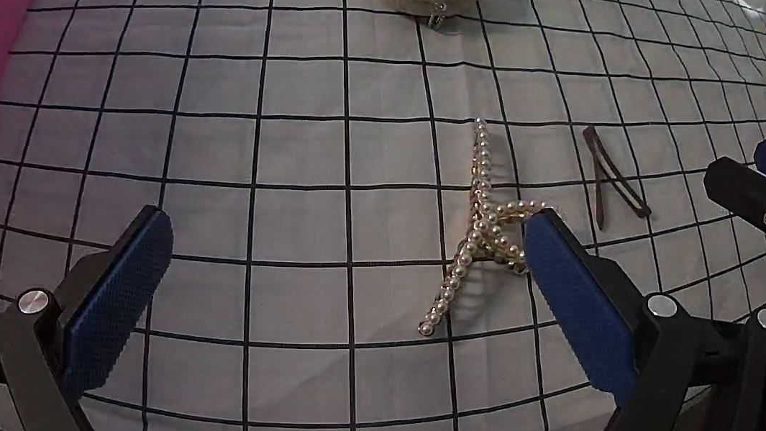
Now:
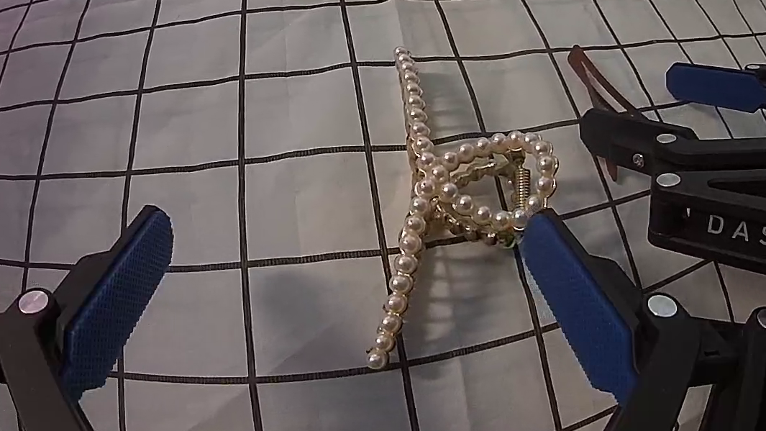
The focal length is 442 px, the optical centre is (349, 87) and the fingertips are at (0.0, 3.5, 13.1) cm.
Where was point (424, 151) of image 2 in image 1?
[486, 201]
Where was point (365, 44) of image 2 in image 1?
[439, 102]
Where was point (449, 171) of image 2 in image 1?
[498, 217]
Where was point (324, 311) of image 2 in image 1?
[402, 300]
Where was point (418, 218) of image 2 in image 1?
[473, 244]
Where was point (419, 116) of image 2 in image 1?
[486, 175]
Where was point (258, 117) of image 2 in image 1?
[360, 152]
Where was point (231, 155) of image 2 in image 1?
[339, 181]
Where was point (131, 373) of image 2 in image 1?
[246, 341]
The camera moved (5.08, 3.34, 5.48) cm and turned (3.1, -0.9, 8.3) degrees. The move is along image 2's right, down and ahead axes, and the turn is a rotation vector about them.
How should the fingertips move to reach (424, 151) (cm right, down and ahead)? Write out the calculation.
Same point in image 1: (486, 201)
Lens distortion: too large to triangulate
Depth by eye ≈ 13.4 cm
Right of the camera = (x - centre x) * depth / focal length = (424 - 349) * 13.4 / 442 = 2.3 cm
Down from the camera = (y - centre y) * depth / focal length = (151 - 87) * 13.4 / 442 = 1.9 cm
Offset = (right, down, depth) - fingertips = (2.3, 1.9, 13.4) - (0.0, 3.5, 13.1) = (2.3, -1.6, 0.3) cm
If I closed now, would that point be between the fingertips? maybe
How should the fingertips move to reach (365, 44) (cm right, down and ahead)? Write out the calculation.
Same point in image 1: (439, 102)
Lens distortion: small
Corrected for the turn = (439, 102) rotated by (-3.1, 0.9, -8.3) degrees = (449, 112)
Disparity in x = 449 - 365 = 84 px
Pixels from centre = 449 - 349 = 100 px
Depth = (focal length * move right - pixels from centre * move ahead) / disparity = (442 * 5.08 - 100 * 5.48) / 84 = (2245.36 - 548) / 84 = 1697.36 / 84 = 20.2 cm
Right of the camera = (x - centre x) * depth / focal length = (365 - 349) * 20.2 / 442 = 0.7 cm
Down from the camera = (y - centre y) * depth / focal length = (44 - 87) * 20.2 / 442 = -2.0 cm
Offset = (right, down, depth) - fingertips = (0.7, -2.0, 20.2) - (0.0, 3.5, 13.1) = (0.7, -5.5, 7.1) cm
If I closed now, would that point be between the fingertips? no
